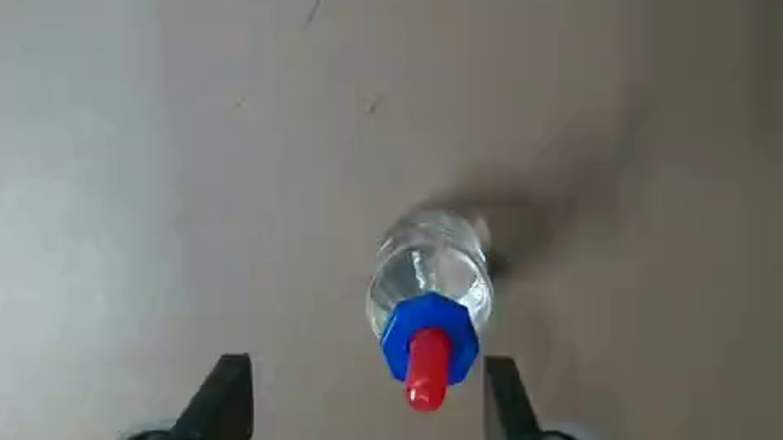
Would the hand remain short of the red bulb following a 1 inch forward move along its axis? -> yes
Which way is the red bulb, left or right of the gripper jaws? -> right
